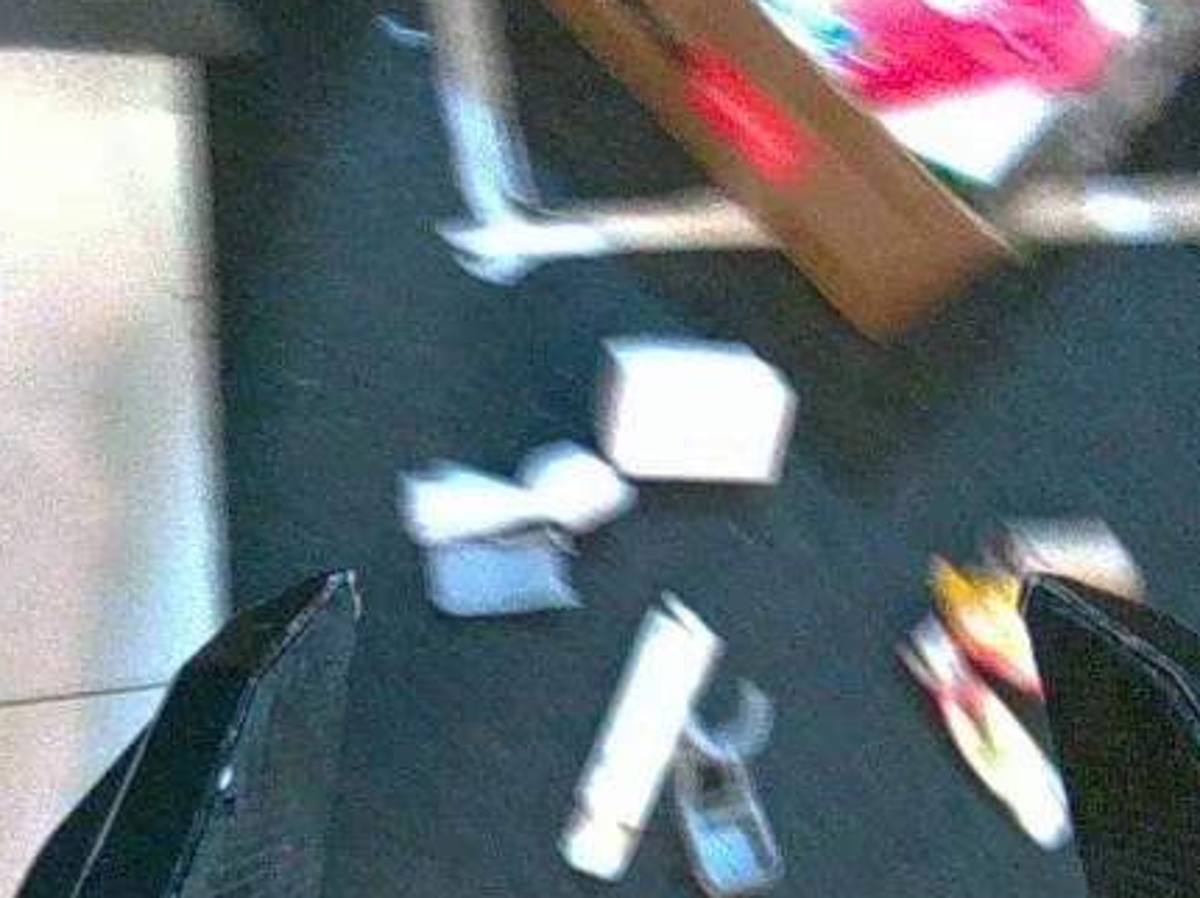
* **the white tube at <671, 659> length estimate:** 17.5 centimetres
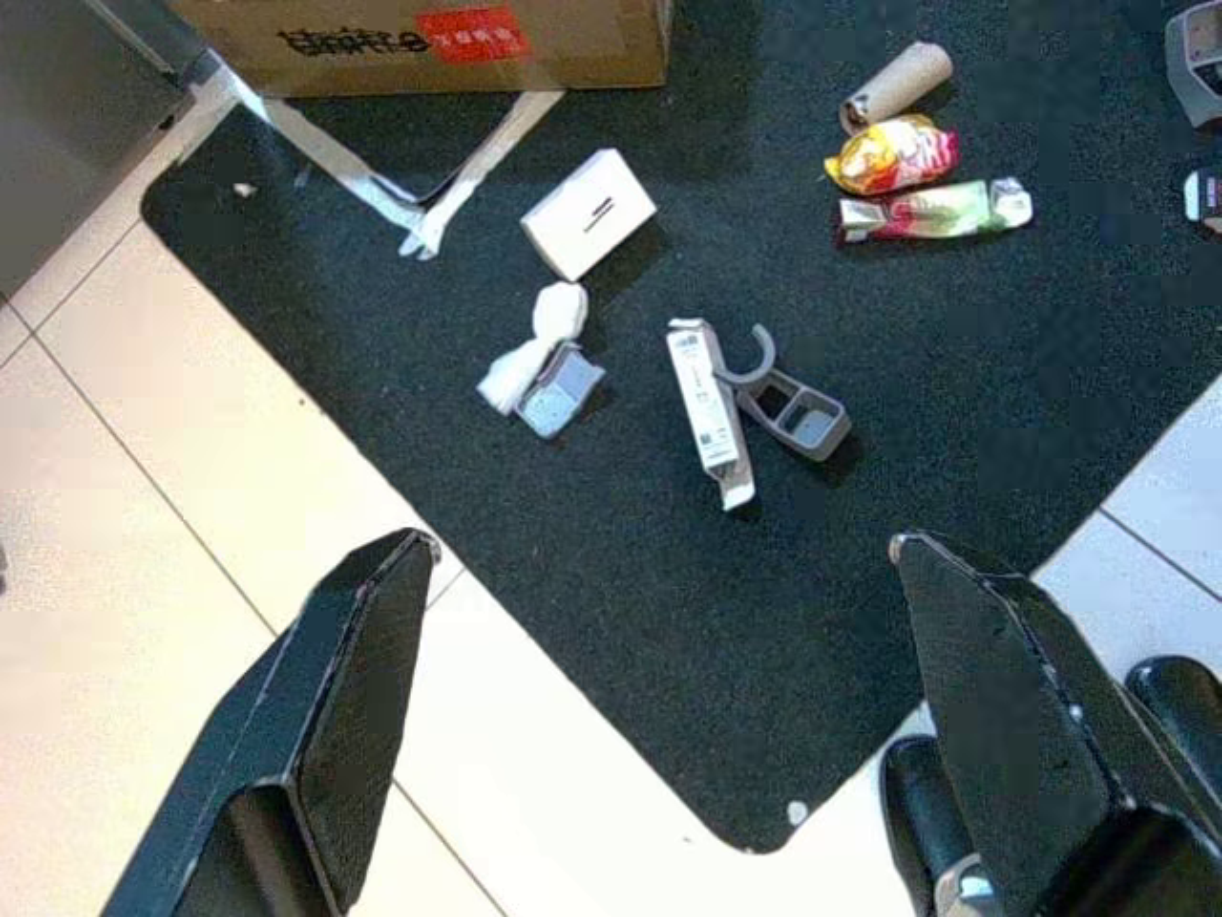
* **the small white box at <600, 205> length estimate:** 10.6 centimetres
